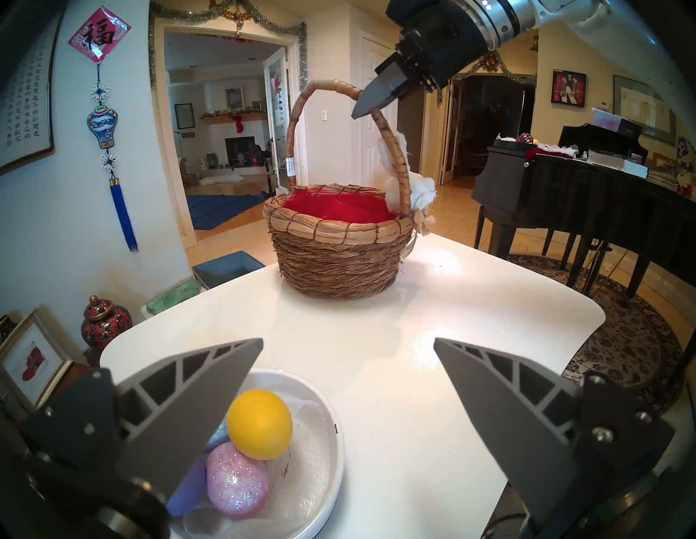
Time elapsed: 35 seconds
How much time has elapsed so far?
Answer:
35 seconds have elapsed.
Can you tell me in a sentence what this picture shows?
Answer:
A robot's gripper is over a white table that holds a bowl of colorful eggs and a wicker basket, with a home interior behind it.
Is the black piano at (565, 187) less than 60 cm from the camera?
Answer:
No
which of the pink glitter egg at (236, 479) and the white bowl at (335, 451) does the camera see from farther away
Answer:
I'd go with the white bowl.
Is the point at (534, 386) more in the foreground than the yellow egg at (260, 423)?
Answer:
Yes
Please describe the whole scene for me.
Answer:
Dark gripper jaws frame a white table with a bowl of colorful egg-shaped objects and a woven basket lined in red, while another robot arm reaches in from above. Around the table is a home with a hanging Chinese ornament on the left wall, a doorway trimmed with garland, and a black piano on the right.
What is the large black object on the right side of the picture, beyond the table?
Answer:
It is a black piano.
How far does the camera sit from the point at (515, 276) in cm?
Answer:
Close to 44 cm.
